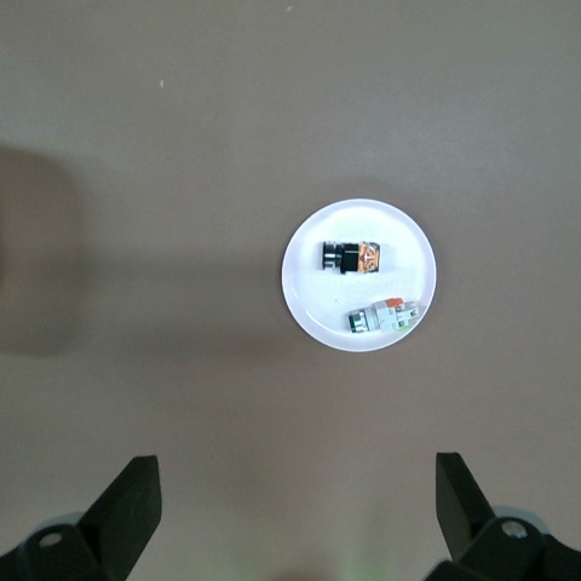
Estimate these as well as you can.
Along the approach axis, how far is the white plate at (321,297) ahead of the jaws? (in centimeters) 42.0
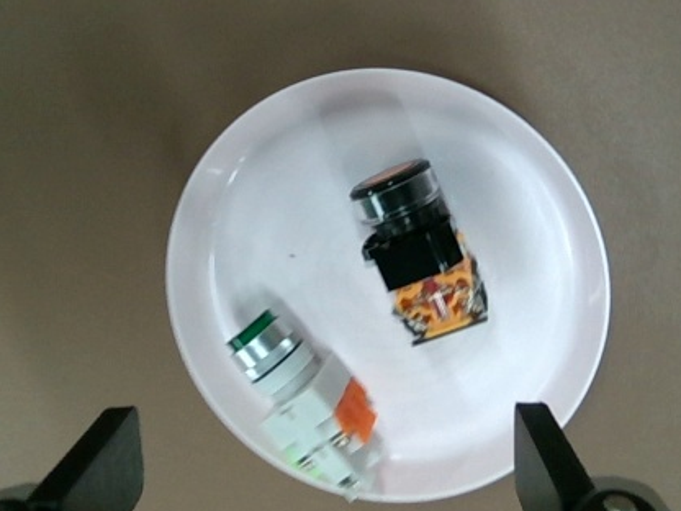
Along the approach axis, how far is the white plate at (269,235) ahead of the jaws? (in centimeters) 12.1
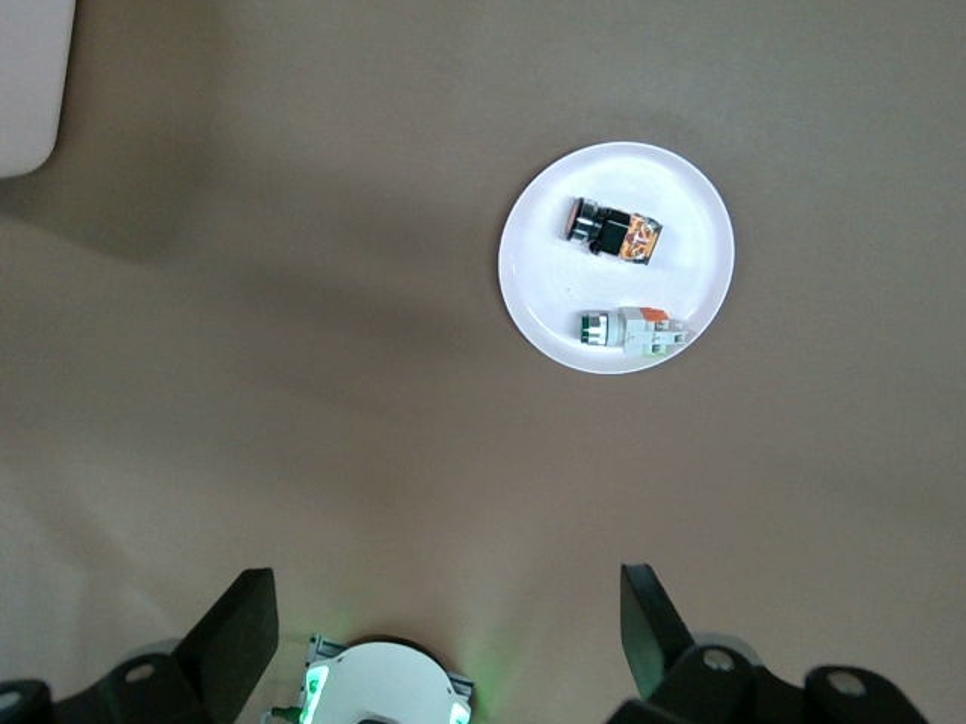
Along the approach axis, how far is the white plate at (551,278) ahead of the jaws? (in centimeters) 33.1
